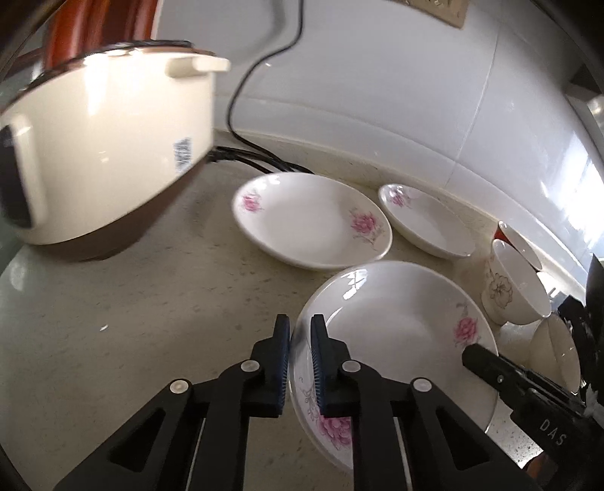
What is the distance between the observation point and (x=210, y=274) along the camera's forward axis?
15.9 cm

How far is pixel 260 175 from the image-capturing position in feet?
0.902

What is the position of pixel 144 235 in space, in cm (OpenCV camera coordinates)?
(-13.3, -1.5, 16.9)

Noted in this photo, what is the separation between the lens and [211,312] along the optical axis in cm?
13.9

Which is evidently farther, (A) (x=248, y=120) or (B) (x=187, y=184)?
(A) (x=248, y=120)

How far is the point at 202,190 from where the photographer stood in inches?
9.06

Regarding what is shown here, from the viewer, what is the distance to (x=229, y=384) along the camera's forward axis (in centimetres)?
6.4

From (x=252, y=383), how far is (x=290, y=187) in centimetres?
20.2

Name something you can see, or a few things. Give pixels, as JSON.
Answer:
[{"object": "red-and-white bowl", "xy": [521, 246]}, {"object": "white bowl", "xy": [517, 287]}, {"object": "cream rice cooker", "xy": [106, 151]}]

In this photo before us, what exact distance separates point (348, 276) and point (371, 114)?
22.4cm

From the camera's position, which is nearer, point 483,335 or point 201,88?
point 483,335

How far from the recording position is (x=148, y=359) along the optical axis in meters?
0.105

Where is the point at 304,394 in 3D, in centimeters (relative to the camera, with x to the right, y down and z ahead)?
(0.2, 6.1, 8.8)

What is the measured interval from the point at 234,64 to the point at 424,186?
308 mm

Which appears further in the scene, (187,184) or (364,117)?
(364,117)

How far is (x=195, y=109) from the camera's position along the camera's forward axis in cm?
16.2

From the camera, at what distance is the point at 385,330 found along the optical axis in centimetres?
14.5
